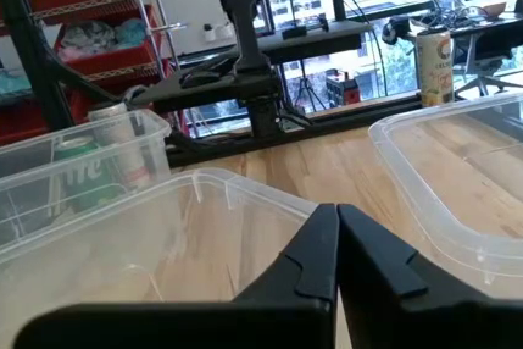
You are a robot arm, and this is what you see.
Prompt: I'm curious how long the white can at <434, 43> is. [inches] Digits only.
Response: 4.9

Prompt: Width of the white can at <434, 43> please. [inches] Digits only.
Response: 2.2

